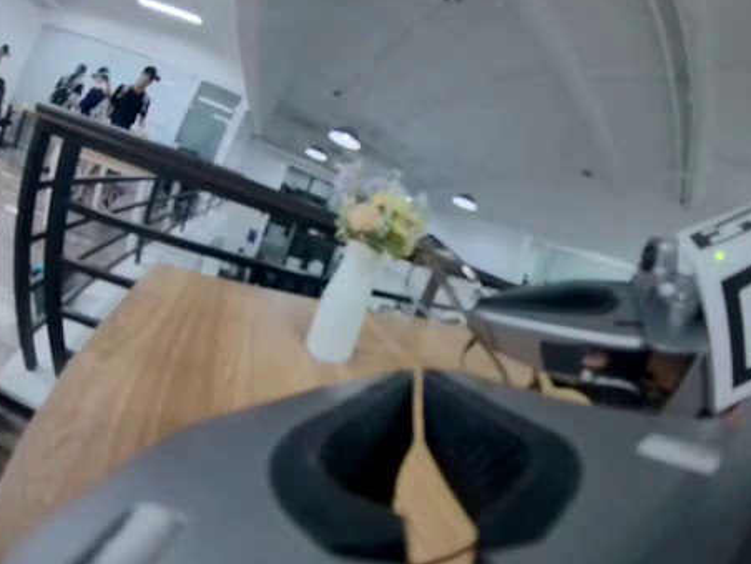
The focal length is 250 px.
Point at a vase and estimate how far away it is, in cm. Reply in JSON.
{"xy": [344, 300], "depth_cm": 44.2}
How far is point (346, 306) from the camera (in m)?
0.44
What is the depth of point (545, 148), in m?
3.88
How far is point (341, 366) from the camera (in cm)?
44.1
